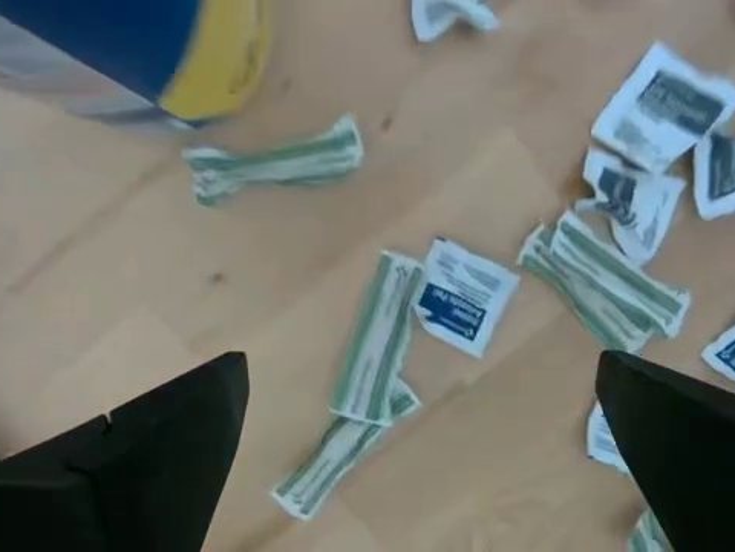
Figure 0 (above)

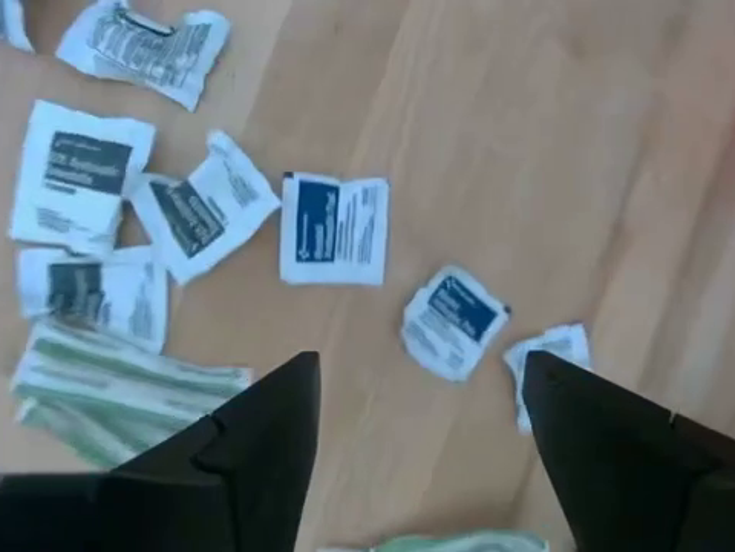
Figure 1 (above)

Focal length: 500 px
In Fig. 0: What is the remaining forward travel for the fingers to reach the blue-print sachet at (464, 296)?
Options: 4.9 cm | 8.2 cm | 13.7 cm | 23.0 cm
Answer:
13.7 cm
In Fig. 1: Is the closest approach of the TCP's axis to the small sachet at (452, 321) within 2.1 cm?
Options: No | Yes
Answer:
No
